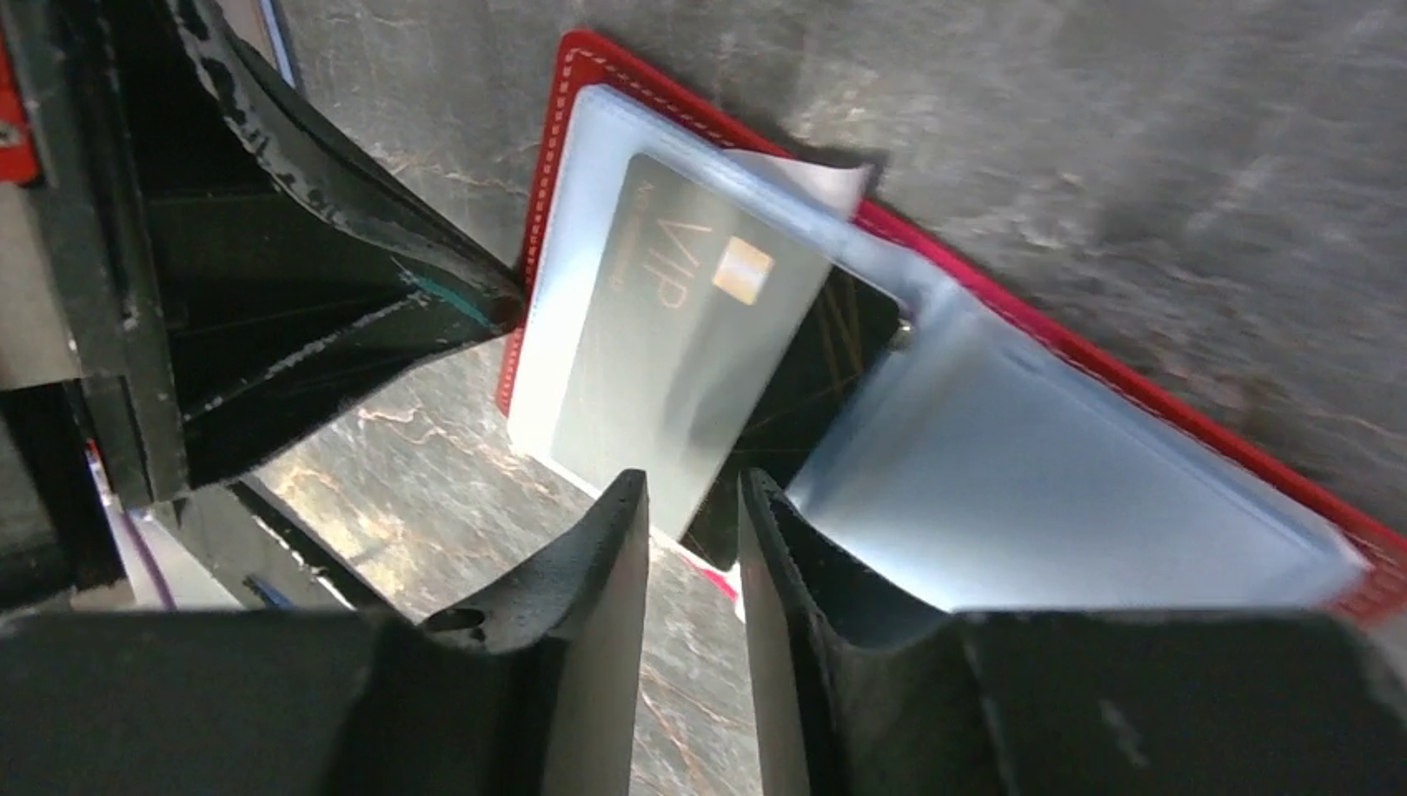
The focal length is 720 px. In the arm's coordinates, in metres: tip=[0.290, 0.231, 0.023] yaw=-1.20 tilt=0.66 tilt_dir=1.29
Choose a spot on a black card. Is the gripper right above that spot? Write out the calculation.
Black card: at (710, 281)
Going straight down, the gripper lands at: (710, 468)
Gap right in the image ≈ 0.001 m
Gap up in the image ≈ 0.043 m
Image right, in the arm's axes = (cos(yaw), sin(yaw)) = (cos(-1.20), sin(-1.20)) = (0.362, -0.932)
Image up, in the arm's axes = (-sin(yaw), cos(yaw)) = (0.932, 0.362)
Move = gap right × image right + gap up × image up = 0.001 × (0.362, -0.932) + 0.043 × (0.932, 0.362) = (0.040, 0.015) m
New position = tip + move = (0.290, 0.231) + (0.040, 0.015) = (0.330, 0.246) m
Distance to move = √(0.040² + 0.015²) = 0.043 m
Lined up (within 0.02 m)? 0.043 ≥ 0.02, so no
